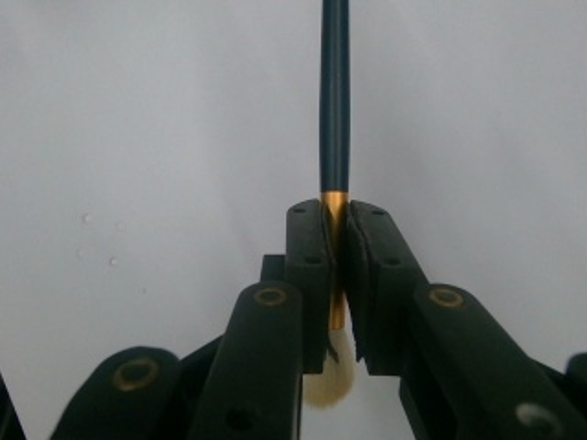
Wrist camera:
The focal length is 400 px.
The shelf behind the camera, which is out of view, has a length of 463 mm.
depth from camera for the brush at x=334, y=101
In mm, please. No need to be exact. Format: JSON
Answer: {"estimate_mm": 89}
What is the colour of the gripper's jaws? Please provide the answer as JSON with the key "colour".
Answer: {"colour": "black"}
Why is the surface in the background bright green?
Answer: The background surface is not green; it is a pale greyish white.
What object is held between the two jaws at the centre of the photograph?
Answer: A brush
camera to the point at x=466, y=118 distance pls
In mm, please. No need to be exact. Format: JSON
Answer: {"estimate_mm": 172}
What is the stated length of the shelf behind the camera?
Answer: 463 mm
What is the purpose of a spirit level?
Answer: A spirit level is used to determine whether a surface is truly horizontal or vertical.
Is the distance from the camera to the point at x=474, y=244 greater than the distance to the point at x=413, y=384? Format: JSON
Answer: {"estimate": true}
